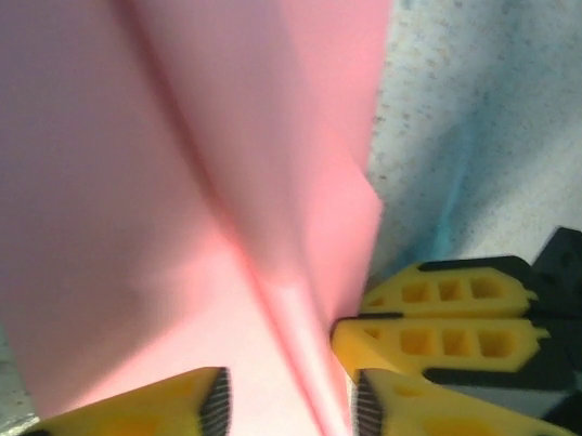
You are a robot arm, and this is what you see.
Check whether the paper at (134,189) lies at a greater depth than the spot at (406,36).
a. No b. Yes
a

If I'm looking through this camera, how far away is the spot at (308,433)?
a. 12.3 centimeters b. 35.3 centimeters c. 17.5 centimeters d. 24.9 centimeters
c

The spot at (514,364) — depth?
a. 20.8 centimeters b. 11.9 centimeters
b

